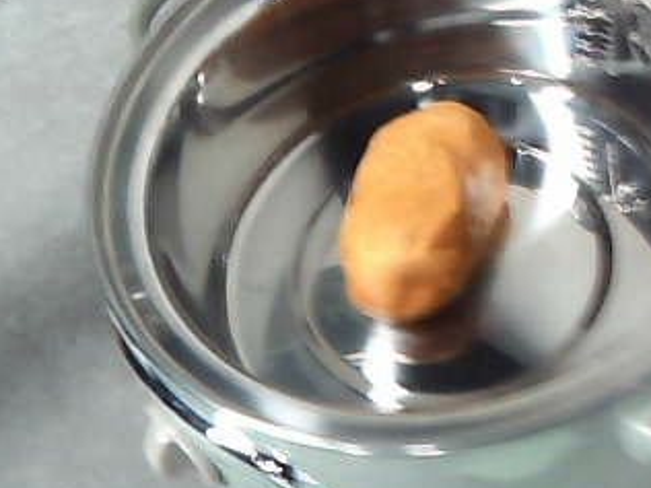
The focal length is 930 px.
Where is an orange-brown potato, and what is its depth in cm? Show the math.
Location: (427, 204)
Edges: (397, 322), (452, 101)
Apparent span = sqrt((452 - 397)^2 + (322 - 101)^2) = 228 px
Physical span ≈ 8.8 cm
Depth = focal length * physical span / apparent span = 930 * 8.8 / 228 = 35.9 cm
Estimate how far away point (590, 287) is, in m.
0.379
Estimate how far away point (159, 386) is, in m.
0.315
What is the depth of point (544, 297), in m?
0.385
